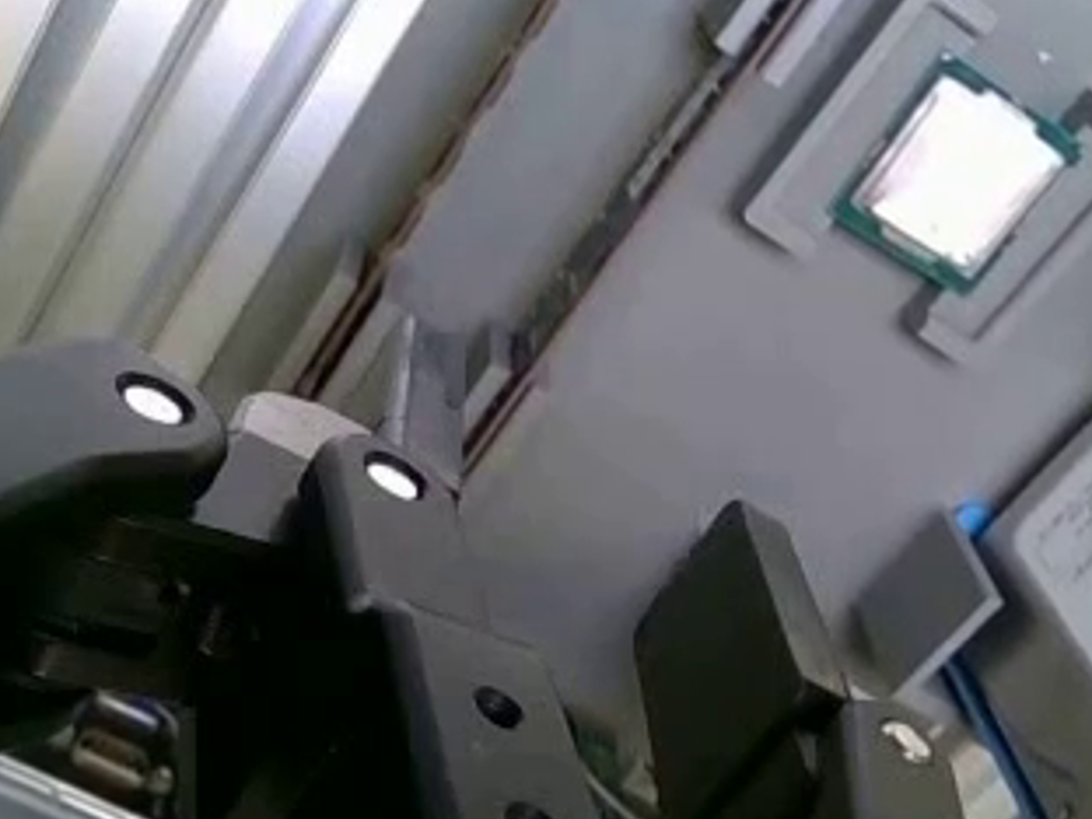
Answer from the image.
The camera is 28.1 cm above the table.
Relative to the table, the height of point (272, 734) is 19.7 cm.
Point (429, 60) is 0.0 cm above the table.
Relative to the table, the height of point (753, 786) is 18.4 cm.
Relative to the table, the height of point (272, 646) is 19.2 cm.
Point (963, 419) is 0.0 cm above the table.
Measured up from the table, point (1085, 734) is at 6.8 cm.
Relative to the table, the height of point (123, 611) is 19.4 cm.
